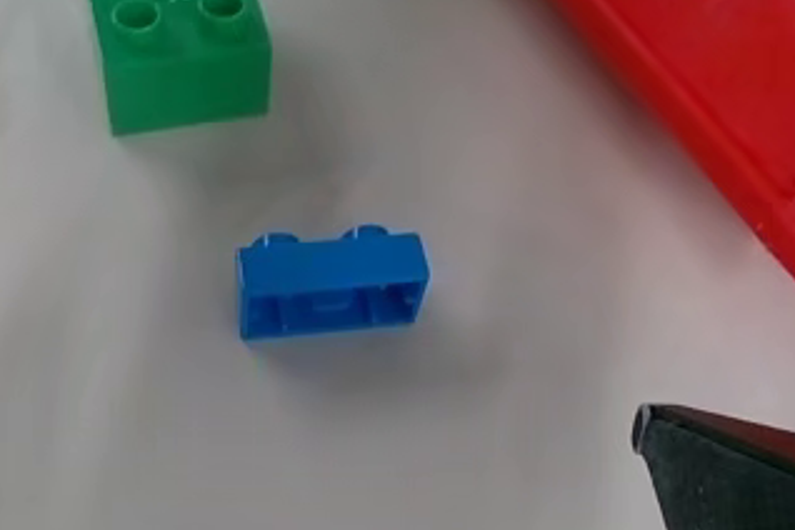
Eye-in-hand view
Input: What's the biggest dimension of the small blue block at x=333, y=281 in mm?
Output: 33 mm.
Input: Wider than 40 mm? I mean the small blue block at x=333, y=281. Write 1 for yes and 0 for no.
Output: 0
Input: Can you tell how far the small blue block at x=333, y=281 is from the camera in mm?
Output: 167 mm.
